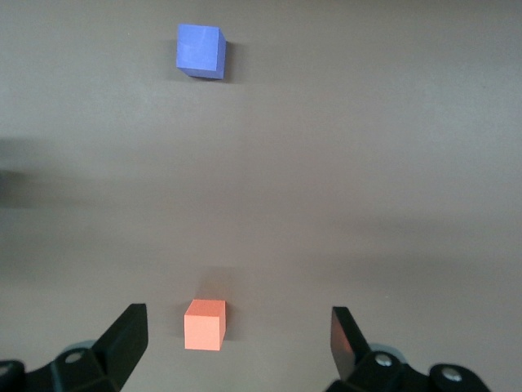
Input: You're looking through the wrist camera. How would you move to aim straight at the orange block at (205, 325)?
Output: 0.084 m left, then 0.198 m down
Input: You're looking through the wrist camera. How would you move to aim straight at the purple block at (199, 50)?
Output: 0.078 m left, then 0.236 m up
Input: In gripper-forward terms, how far away is the purple block at (199, 50) from the tips?
Output: 0.317 m
